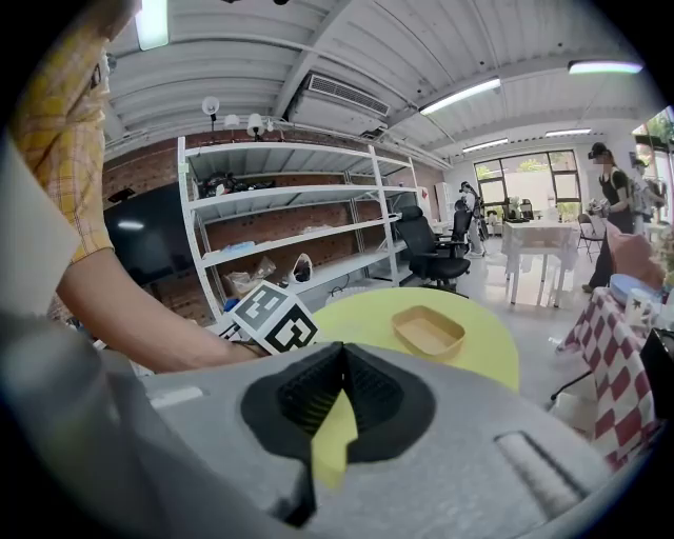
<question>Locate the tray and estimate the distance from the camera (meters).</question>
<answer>(428, 331), 0.4 metres</answer>
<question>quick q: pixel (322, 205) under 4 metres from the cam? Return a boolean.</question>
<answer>true</answer>
